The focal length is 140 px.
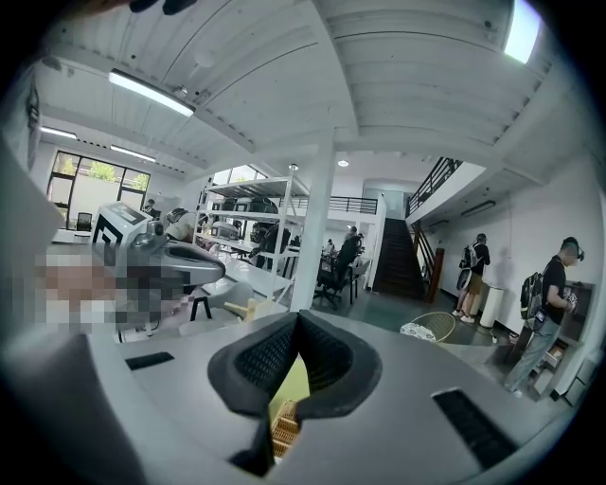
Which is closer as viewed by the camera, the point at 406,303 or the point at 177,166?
the point at 406,303

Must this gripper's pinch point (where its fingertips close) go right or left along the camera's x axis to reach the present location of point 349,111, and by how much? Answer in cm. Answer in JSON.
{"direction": "right", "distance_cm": 56.1}

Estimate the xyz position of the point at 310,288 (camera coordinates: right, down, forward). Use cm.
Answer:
(11.2, 64.8, 182.3)

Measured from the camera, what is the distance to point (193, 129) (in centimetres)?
184.4

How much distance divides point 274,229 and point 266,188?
31.84 inches

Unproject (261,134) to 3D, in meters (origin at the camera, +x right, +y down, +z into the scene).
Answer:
(-0.689, -1.809, 2.113)

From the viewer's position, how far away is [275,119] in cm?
173.4

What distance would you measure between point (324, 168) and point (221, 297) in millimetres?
1912

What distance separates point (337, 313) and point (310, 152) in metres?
2.492

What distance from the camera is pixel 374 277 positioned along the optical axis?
314.7 centimetres

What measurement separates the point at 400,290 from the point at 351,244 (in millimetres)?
2247

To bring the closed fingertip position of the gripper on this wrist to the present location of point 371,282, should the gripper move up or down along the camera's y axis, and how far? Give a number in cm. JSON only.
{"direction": "down", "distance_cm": 99.0}

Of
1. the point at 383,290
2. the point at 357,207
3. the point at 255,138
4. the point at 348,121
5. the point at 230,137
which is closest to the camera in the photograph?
the point at 348,121

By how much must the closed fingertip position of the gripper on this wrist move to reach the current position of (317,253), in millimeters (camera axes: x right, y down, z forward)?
(216, 131, 1736)

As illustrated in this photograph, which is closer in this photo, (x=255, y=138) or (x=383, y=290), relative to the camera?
(x=255, y=138)

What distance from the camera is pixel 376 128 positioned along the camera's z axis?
4.882 feet

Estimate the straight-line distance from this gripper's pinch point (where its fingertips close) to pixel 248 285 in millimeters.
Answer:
1155

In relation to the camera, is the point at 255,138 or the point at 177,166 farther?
the point at 177,166

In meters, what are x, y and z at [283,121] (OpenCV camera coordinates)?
(-0.267, -1.747, 1.767)

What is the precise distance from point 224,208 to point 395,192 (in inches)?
315.53

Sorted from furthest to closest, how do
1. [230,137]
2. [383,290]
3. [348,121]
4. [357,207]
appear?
[357,207] > [383,290] > [230,137] > [348,121]

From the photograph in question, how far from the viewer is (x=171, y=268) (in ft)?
0.484

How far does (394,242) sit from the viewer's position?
460.2cm

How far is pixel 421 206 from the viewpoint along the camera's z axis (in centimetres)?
381.9

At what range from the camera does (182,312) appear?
1.452m

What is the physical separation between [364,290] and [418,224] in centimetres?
348.3

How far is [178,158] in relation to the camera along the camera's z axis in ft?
8.360
